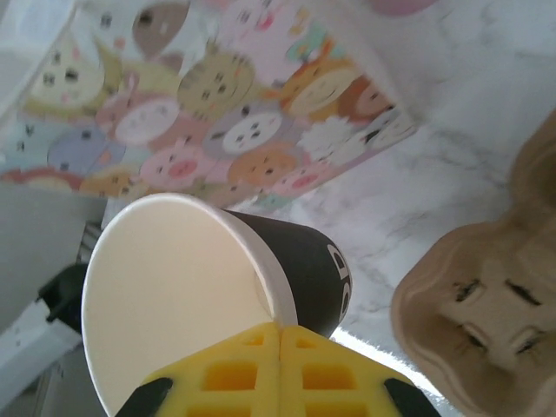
Query: If you measured straight from the point at (x=299, y=319) to the black paper cup at pixel (x=334, y=274) with a ruler, what would you get?
1. 0.041 m 2. 0.060 m
Result: 1
Query: The point at (x=327, y=323) and the point at (x=532, y=212): how much farther off is the second one?
1. 0.042 m 2. 0.068 m
Result: 2
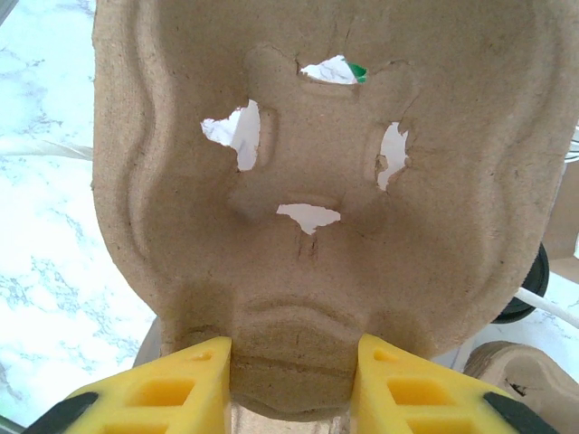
Query: If you measured straight from the black lid at pixel (x=534, y=281) to the point at (x=220, y=368) with a ruler, what would you get?
1. 1.194 m 2. 0.295 m 3. 2.403 m 4. 0.593 m
Result: 2
Query: The point at (x=204, y=56) and the black lid at pixel (x=534, y=281): how much farther off is the second one?
1. 0.104 m 2. 0.667 m 3. 0.193 m 4. 0.359 m
Result: 3
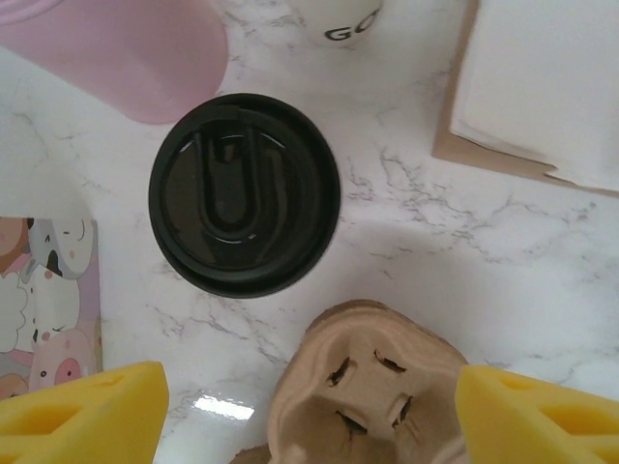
Query: If you measured straight from the round black lid at pixel (x=244, y=193) to the carrier at pixel (x=387, y=396) with a ruler, what would you get?
1. 0.274 m 2. 0.161 m
Result: 2
Query: The round black lid at pixel (x=244, y=193) and the point at (x=131, y=334): how much farther off is the second one?
1. 0.222 m 2. 0.084 m 3. 0.137 m
Result: 3
